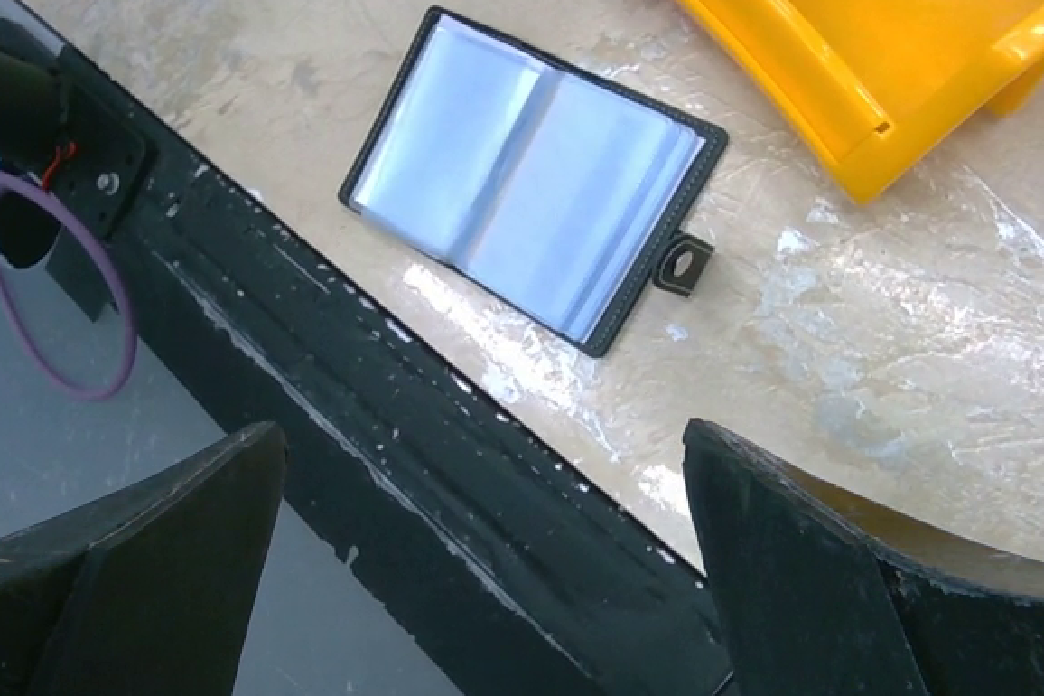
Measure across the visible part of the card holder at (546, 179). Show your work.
Actual span: about 10.0 cm
Opposite edges: (491, 292), (597, 76)
Span in pixels = sqrt((597 - 491)^2 + (292 - 76)^2) = 241 px
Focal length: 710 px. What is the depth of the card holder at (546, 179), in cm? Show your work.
Depth = focal length * actual span / span in pixels = 710 * 10.0 / 241 = 29.5 cm
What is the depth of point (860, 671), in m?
0.080
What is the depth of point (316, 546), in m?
0.356
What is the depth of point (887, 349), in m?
0.248
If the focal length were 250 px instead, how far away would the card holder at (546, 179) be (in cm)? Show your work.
Depth = focal length * actual span / span in pixels = 250 * 10.0 / 241 = 10.4 cm
